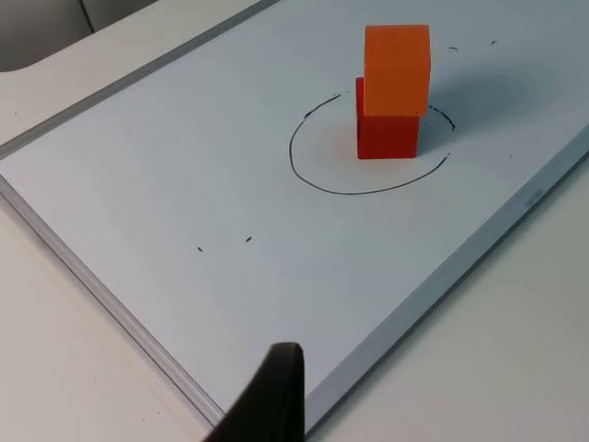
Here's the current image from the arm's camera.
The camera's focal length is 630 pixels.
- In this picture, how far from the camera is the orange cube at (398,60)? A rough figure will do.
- 461 mm
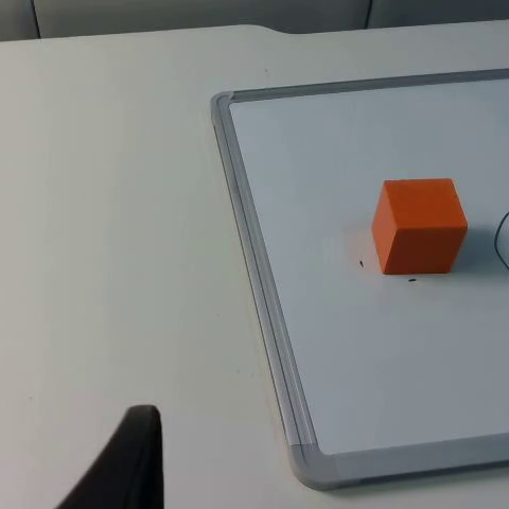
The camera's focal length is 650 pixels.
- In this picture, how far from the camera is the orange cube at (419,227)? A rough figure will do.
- 439 mm
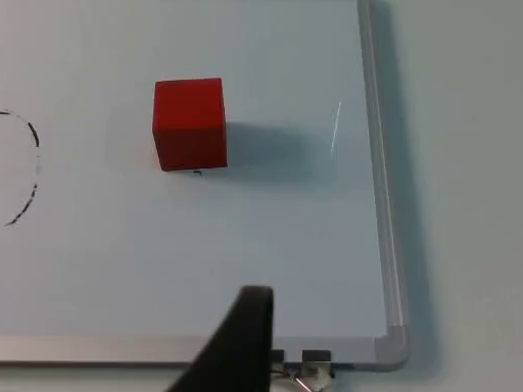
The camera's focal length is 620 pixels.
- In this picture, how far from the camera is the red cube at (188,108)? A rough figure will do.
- 444 mm
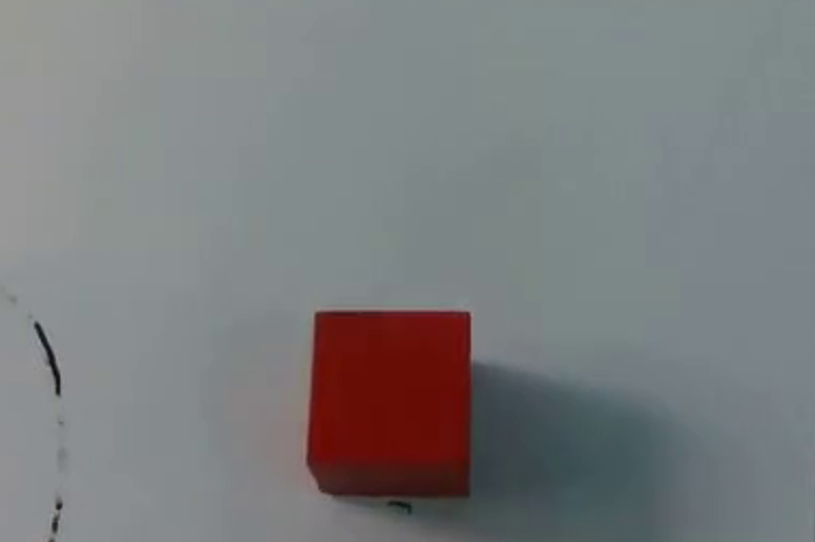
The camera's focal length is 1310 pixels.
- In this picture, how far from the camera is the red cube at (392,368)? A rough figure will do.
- 395 mm
